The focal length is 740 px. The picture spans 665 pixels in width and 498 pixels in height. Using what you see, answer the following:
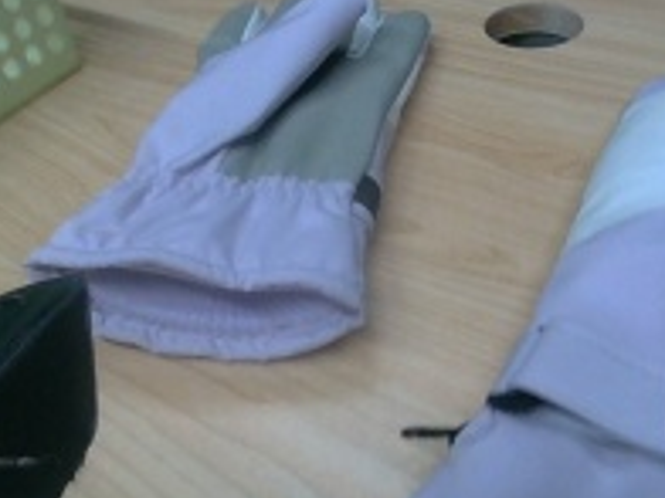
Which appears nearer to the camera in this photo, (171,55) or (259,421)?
(259,421)

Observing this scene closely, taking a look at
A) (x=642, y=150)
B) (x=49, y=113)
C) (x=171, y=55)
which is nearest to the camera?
(x=642, y=150)

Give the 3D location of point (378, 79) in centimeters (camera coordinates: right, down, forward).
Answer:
(2.0, -7.4, 32.9)

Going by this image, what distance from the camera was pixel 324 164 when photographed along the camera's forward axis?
0.28 meters

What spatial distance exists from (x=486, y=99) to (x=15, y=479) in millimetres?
308

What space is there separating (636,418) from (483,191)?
139 mm

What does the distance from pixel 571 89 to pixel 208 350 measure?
0.21 metres

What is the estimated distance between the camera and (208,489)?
0.21 m

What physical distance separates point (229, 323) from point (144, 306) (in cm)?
3.1

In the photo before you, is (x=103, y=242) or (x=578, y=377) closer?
(x=578, y=377)

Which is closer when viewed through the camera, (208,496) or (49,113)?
(208,496)

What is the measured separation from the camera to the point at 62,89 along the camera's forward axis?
1.326ft

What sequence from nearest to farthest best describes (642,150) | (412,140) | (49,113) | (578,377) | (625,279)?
(578,377) → (625,279) → (642,150) → (412,140) → (49,113)

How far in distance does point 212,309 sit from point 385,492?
8.5 centimetres

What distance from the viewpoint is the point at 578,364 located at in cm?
18.6

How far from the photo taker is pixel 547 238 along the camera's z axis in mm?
275

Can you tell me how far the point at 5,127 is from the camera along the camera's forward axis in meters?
0.38

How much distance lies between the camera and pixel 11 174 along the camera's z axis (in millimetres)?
350

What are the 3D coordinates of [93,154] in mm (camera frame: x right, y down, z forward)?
(-115, -45, 354)

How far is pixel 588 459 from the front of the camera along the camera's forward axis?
172 mm

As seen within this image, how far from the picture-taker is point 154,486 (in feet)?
0.71

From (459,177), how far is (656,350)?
135mm

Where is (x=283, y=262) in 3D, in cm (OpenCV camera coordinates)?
(-1.6, 0.5, 23.4)
